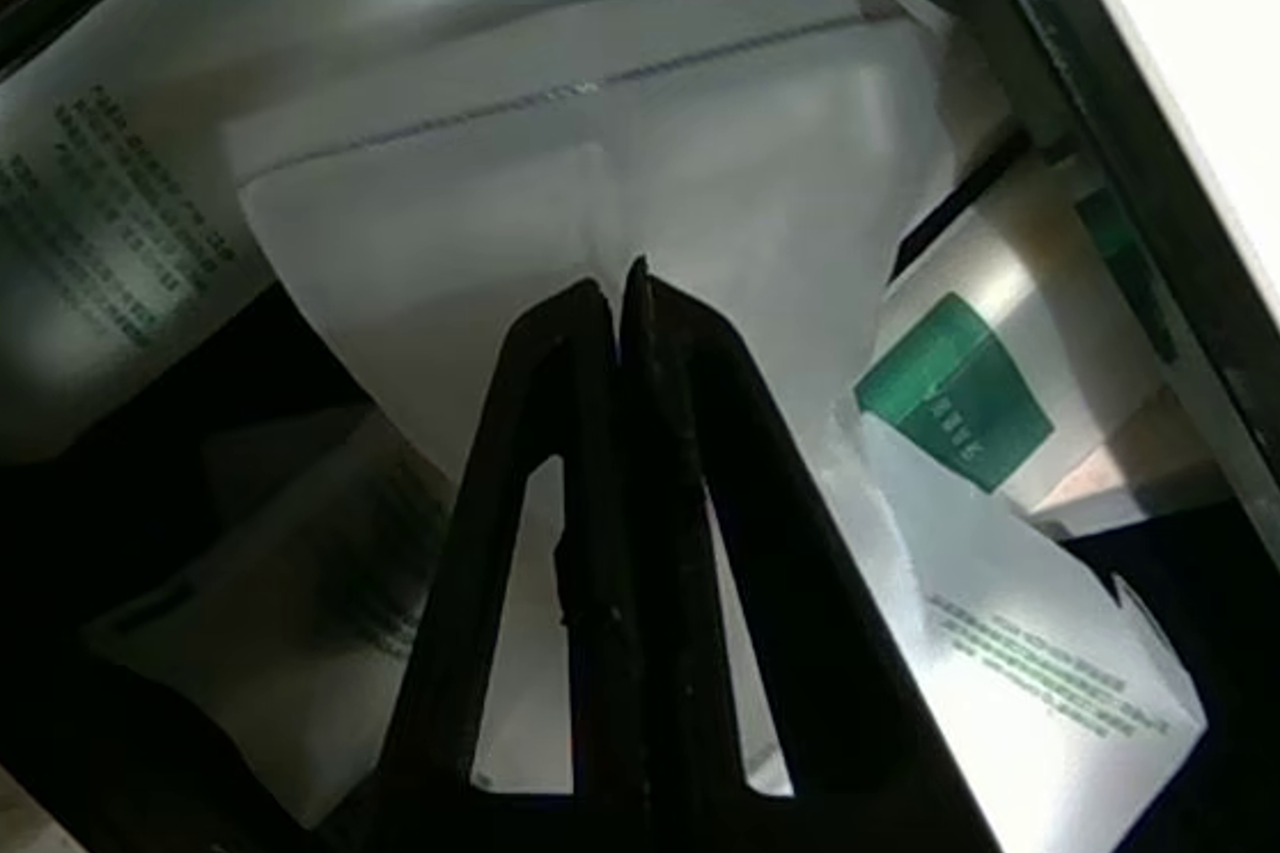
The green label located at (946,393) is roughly 0.015 meters across.
